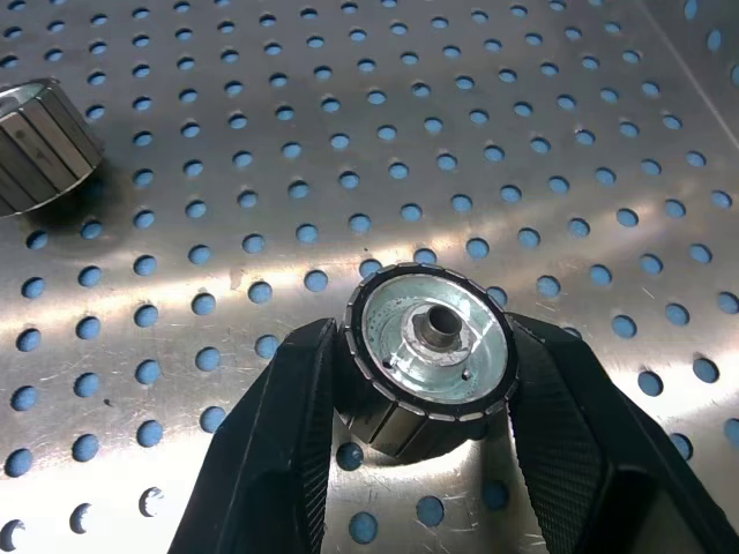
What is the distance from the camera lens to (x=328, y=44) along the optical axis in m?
0.17

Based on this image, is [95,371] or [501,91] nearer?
[95,371]

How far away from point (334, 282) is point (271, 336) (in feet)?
0.08

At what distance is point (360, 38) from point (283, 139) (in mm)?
59

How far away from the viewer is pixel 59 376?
4.53 inches

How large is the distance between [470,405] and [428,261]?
0.06m

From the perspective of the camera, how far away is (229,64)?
0.558 feet

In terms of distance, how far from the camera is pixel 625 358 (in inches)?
4.79

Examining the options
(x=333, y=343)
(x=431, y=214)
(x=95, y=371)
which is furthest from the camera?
(x=431, y=214)

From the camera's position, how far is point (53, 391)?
11.3cm

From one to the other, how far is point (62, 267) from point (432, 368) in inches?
4.34

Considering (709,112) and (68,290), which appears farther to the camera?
(709,112)

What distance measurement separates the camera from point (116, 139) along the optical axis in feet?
0.51

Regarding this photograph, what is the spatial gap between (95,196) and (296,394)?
0.11 meters

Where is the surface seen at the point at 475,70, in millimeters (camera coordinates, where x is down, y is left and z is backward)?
(-77, -42, -170)

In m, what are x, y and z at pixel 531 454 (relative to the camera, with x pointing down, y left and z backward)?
(0.032, -0.031, -0.083)

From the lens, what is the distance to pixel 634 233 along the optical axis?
0.14 meters

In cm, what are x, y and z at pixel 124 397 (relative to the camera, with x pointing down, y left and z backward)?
(3.0, 5.9, -11.3)

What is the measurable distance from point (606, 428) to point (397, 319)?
0.04m

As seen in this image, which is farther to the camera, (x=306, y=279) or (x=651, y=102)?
(x=651, y=102)

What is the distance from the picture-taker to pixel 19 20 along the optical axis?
0.598 feet

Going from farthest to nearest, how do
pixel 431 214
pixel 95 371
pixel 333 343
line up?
1. pixel 431 214
2. pixel 95 371
3. pixel 333 343

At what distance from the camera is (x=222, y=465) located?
6.2 cm
